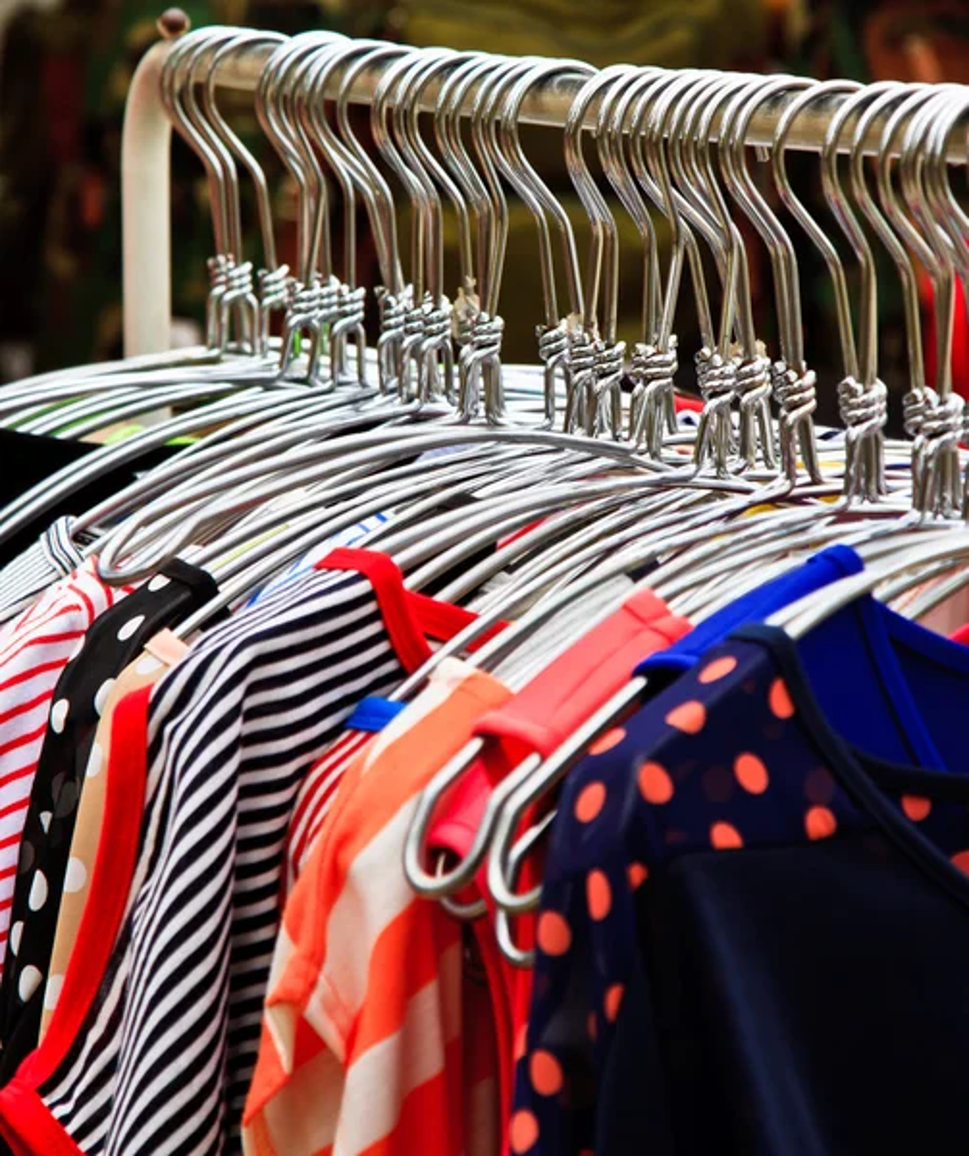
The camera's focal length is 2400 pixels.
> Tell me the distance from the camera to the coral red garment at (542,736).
Its depth is about 70.7 cm.
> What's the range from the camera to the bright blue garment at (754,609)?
74.3 cm.
